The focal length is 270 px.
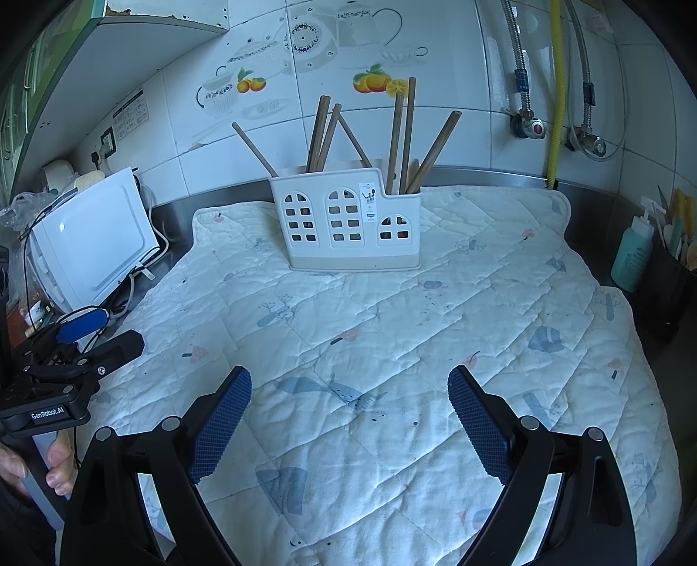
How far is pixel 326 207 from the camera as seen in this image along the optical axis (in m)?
0.322

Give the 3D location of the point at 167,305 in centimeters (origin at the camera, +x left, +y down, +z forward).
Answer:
(29.2, 1.5, 36.4)

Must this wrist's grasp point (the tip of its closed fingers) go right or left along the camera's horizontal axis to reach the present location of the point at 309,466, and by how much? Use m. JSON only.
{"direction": "left", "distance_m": 0.030}

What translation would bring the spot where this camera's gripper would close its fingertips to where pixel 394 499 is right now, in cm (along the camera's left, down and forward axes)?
(-3.1, 10.2, 1.3)

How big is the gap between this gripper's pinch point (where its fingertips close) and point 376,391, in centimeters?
10.2

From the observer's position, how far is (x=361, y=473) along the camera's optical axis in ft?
0.531

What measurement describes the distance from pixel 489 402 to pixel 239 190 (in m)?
0.560

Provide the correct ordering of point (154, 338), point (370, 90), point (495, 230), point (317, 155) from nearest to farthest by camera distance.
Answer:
point (317, 155)
point (154, 338)
point (370, 90)
point (495, 230)

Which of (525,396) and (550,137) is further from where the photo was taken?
(550,137)

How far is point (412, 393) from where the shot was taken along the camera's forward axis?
21.0 cm

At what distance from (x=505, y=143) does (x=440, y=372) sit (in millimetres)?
407

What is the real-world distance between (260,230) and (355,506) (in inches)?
19.54

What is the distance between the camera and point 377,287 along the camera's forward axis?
336mm

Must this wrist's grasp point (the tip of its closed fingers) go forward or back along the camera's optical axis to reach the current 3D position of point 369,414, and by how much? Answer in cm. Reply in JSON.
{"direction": "forward", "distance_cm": 7.3}

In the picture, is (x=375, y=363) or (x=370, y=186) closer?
(x=375, y=363)

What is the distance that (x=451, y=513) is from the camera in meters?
0.125

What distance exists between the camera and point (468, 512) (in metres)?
0.122

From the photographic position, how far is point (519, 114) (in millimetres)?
303

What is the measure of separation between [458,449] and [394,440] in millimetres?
50

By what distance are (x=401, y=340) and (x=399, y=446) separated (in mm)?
111

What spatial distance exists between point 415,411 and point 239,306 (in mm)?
256

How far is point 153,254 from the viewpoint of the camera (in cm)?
54.3

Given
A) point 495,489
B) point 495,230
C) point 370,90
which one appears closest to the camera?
point 495,489

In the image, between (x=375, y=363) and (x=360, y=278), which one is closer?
(x=375, y=363)

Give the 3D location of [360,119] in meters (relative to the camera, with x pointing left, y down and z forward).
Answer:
(-0.022, -0.303, 0.390)

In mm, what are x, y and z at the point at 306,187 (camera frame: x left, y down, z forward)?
(51, -134, 310)

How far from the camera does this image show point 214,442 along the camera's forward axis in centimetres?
7.4
